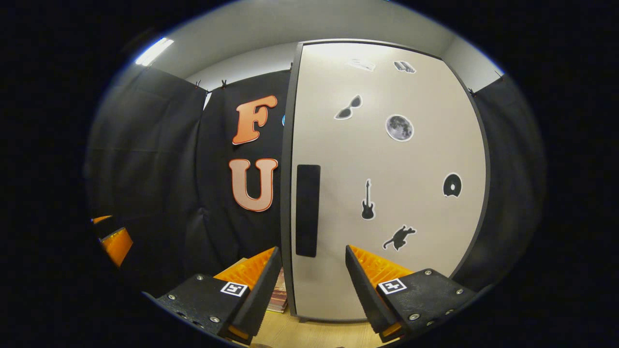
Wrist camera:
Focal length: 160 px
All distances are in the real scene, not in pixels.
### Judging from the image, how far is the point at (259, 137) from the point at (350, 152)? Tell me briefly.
Roughly 70 centimetres.

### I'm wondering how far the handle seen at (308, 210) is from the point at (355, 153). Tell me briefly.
Around 12 centimetres.

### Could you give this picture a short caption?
Gripper facing a sticker-decorated door

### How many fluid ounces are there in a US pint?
16 fluid ounces

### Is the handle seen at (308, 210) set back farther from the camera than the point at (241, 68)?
No

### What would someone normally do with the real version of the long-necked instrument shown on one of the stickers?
A guitar is normally used for playing music by plucking or strumming its strings.

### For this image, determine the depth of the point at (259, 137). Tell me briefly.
Approximately 79 centimetres.

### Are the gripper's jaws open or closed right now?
The gripper is open, with a clear gap between its two jaws.

